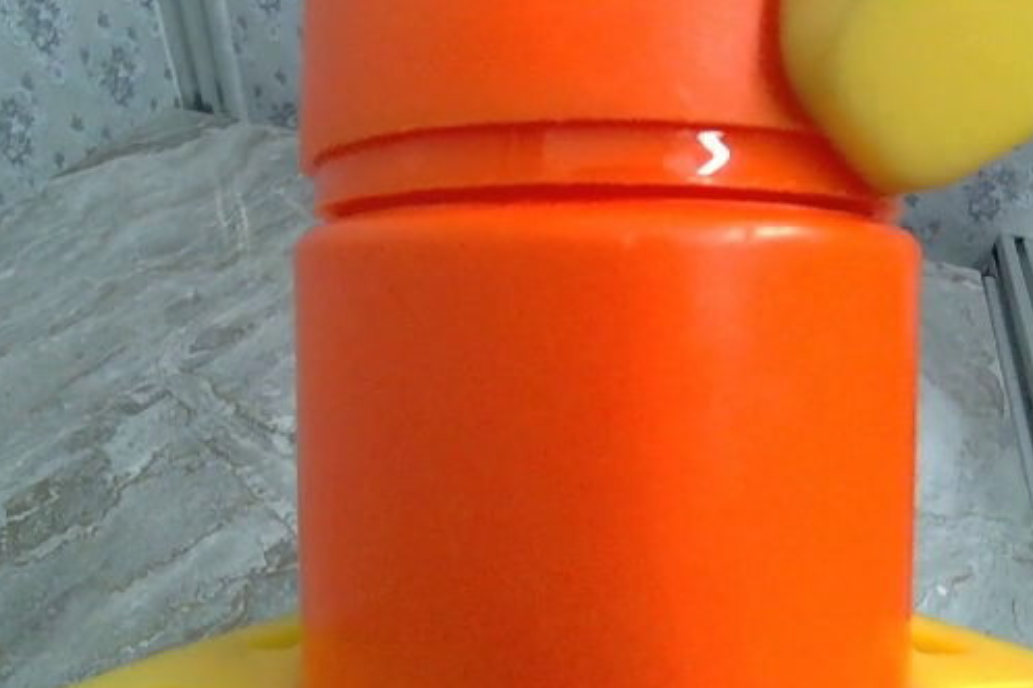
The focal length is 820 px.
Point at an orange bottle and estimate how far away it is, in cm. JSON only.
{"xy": [610, 306], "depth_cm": 4.9}
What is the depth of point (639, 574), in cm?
5.1
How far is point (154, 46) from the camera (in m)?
0.719
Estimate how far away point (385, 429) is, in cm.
5.4
